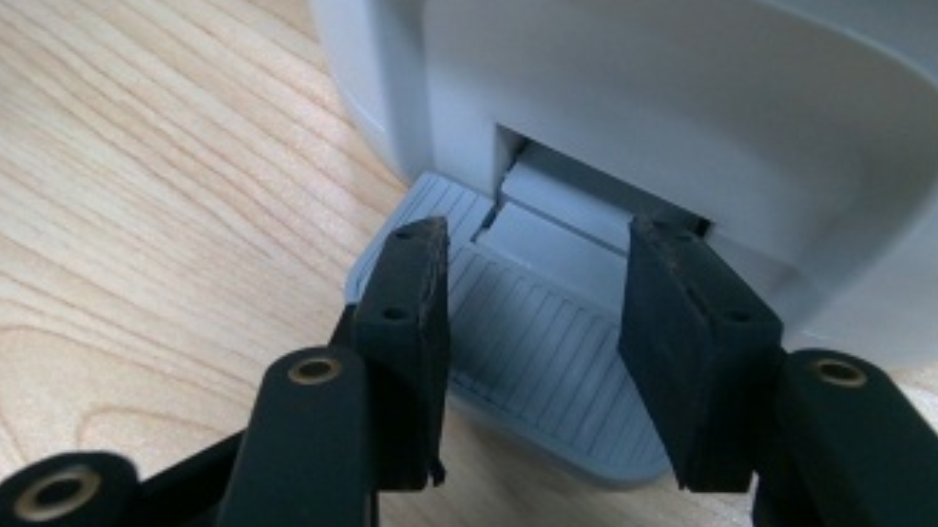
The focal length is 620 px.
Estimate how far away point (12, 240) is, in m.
0.131
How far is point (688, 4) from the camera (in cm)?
6.4
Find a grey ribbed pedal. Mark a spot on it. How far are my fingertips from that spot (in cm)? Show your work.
Where the fingertips would meet: at (535, 289), depth ≈ 11.2 cm
Grey ribbed pedal: at (540, 374), depth ≈ 11.0 cm
Forward = object depth − fingertip depth = 11.0 − 11.2 = -0.2 cm
Right of the fingertips ≈ 0.1 cm
Down from the fingertips ≈ 1.5 cm
Total distance = √(forward² + right² + down²) = √((-0.2)² + 0.1² + 1.5²) = 1.5 cm
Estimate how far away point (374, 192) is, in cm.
14.0
